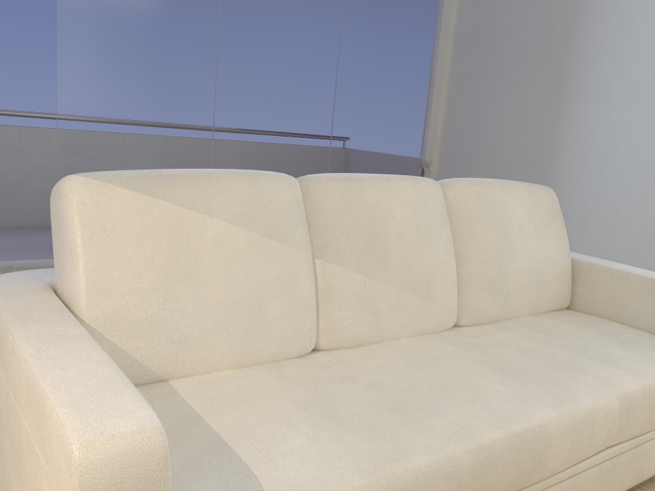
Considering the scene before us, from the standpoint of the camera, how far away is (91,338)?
1.15 m

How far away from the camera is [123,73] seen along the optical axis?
379 cm

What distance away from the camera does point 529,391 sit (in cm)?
156

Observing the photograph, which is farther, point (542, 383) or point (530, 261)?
point (530, 261)

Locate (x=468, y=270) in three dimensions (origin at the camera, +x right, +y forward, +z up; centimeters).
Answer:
(47, 207, -9)

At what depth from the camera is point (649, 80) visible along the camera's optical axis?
3946 millimetres

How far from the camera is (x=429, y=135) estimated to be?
5357 millimetres

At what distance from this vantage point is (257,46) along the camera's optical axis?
427 centimetres

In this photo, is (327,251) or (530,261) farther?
(530,261)

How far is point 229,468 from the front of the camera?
1.11 m

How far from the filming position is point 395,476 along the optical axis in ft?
3.83

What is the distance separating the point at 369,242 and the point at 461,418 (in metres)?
0.60

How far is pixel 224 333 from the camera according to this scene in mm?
1510

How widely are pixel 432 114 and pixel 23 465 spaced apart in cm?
473

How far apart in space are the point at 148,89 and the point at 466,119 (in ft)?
8.59

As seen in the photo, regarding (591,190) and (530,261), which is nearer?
(530,261)

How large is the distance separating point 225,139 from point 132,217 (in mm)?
2946

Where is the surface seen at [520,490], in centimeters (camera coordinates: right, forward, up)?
(45, 144, -57)

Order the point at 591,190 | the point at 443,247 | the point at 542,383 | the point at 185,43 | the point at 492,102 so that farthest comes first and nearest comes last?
the point at 492,102 → the point at 591,190 → the point at 185,43 → the point at 443,247 → the point at 542,383

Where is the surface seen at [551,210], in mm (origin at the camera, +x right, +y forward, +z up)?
(867, 2389, 136)

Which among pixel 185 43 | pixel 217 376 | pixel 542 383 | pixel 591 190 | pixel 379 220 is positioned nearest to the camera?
pixel 217 376

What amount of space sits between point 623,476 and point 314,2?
3.74m

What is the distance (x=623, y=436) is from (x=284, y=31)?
354 centimetres
